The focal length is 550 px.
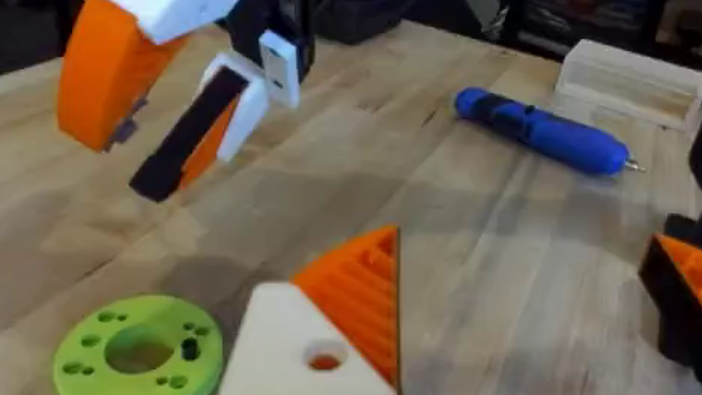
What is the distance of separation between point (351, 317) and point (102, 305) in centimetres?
29.0

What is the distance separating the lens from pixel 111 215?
1.446 feet

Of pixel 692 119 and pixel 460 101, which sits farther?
pixel 692 119

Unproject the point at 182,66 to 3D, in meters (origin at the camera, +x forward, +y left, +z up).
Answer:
(0.686, 0.201, 0.157)

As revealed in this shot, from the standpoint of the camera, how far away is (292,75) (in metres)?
0.314

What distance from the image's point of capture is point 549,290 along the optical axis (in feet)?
1.363

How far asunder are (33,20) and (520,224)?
10.317ft

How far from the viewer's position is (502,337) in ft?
1.215

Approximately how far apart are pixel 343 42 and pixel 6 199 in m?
0.505

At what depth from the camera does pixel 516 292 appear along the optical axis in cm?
41.0

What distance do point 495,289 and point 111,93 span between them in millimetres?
301

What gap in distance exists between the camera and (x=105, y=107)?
0.698 ft

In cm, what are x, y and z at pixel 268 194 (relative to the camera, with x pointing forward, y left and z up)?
(48.5, 7.1, 0.2)

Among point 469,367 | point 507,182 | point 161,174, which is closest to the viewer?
point 161,174

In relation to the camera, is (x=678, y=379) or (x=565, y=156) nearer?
(x=678, y=379)

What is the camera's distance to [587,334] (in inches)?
14.92

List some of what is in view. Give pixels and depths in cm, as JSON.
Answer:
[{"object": "blue screwdriver", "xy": [543, 129], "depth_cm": 58.1}, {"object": "lime-green round disc", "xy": [140, 362], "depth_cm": 32.4}]

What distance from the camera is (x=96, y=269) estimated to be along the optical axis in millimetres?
392
